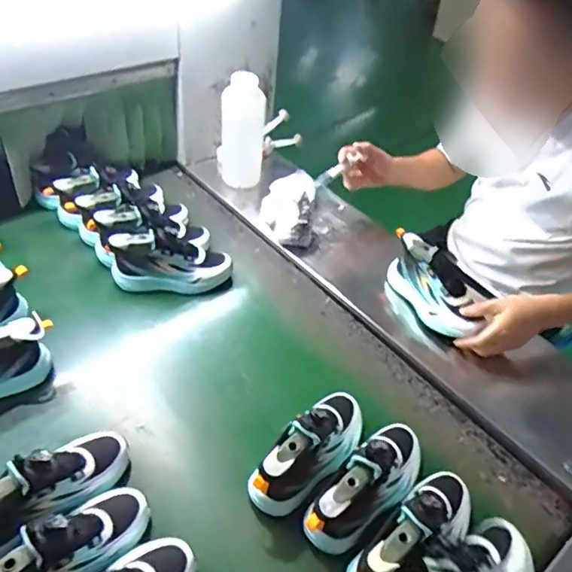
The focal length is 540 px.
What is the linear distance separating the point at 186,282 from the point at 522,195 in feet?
2.25

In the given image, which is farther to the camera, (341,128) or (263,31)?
(341,128)

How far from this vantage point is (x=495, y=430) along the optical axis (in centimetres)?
88.3

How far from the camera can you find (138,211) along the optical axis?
1.06m

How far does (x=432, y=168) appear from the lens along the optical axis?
130.3 cm

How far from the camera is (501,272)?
3.795 ft

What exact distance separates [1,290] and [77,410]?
0.27m

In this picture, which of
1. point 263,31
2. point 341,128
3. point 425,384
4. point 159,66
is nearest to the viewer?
point 425,384

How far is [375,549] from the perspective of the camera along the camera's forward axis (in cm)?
64.1

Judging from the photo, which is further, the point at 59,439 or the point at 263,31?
the point at 263,31

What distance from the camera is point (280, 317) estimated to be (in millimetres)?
1048

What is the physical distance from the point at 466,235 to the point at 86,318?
84.1cm

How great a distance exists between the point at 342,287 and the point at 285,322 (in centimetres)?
19.0

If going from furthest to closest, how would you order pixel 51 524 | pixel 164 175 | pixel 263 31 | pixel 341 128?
pixel 341 128 > pixel 164 175 > pixel 263 31 > pixel 51 524

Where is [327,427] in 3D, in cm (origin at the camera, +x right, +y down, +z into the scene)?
(5.9, 20.0, 76.0)

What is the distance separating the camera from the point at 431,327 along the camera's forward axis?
3.229 feet

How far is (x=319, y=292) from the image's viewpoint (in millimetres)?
1077

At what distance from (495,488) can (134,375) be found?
59.6 centimetres

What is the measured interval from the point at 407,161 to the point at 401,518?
0.83m

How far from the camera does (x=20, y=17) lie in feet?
2.64

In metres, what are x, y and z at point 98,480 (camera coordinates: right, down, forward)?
(-0.255, 0.264, 0.733)

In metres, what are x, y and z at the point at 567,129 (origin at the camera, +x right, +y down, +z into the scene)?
(0.493, -0.274, 0.946)

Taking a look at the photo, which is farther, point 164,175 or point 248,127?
point 164,175
